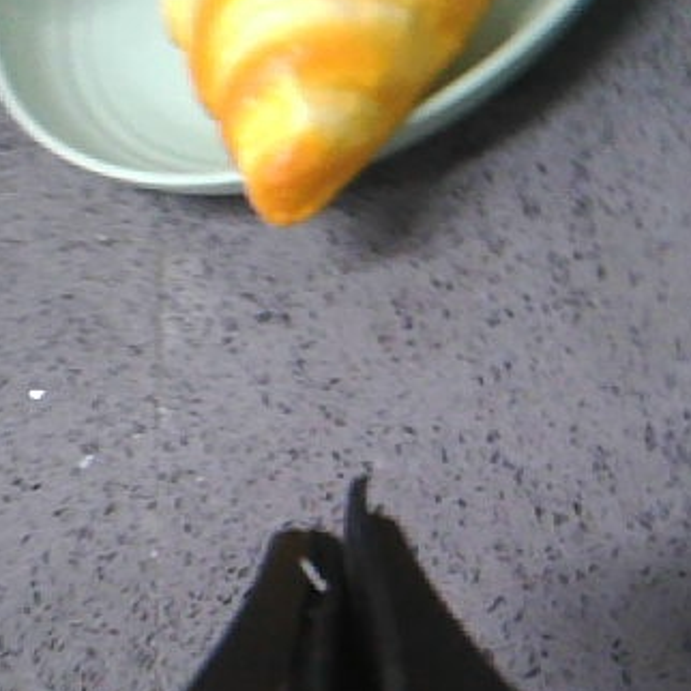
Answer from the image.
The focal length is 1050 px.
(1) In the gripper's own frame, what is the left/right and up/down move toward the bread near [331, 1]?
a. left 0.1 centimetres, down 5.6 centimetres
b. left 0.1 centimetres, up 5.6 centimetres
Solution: b. left 0.1 centimetres, up 5.6 centimetres
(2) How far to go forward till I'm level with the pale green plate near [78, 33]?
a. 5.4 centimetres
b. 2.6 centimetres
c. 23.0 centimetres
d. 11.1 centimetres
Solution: c. 23.0 centimetres
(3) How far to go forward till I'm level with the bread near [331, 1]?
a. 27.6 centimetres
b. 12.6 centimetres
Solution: b. 12.6 centimetres
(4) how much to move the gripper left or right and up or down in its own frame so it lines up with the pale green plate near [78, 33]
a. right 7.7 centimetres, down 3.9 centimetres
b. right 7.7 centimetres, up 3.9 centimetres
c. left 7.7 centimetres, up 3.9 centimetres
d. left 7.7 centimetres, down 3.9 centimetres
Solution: c. left 7.7 centimetres, up 3.9 centimetres
